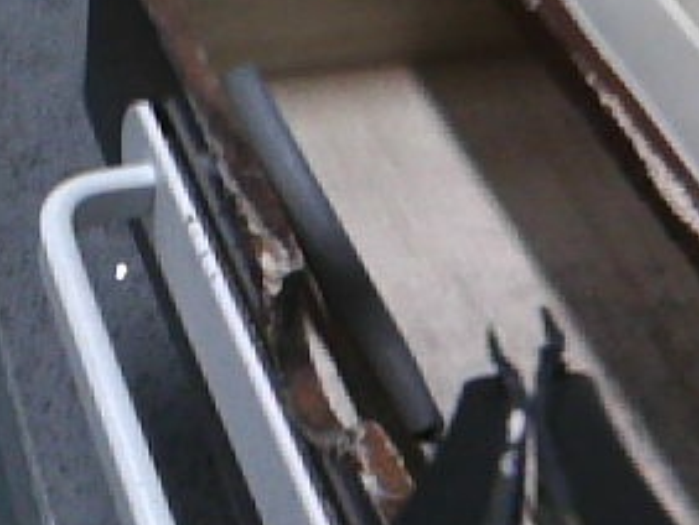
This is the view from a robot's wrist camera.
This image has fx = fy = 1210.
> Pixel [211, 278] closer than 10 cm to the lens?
No.
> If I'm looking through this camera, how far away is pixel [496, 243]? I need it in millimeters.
379 mm.
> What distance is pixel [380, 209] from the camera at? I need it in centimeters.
37.8 cm.
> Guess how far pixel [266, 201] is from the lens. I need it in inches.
10.9 in.
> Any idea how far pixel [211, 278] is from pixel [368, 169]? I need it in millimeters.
112 mm.
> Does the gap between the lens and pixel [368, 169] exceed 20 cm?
Yes.
